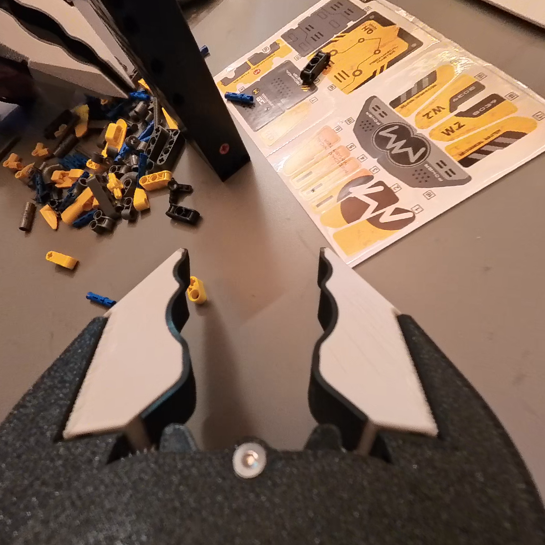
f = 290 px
1. Report the depth value at the sticker sheet seen at <397, 122>. [inches] Digits only.
6.8
2. Report the depth value at the blue pin seen at <99, 298>. [inches] Digits only.
7.0
3. Report the depth value at pixel <467, 300>. [inches] Digits only.
5.2
4. Report the depth value at pixel <505, 288>. [inches] Digits only.
5.2
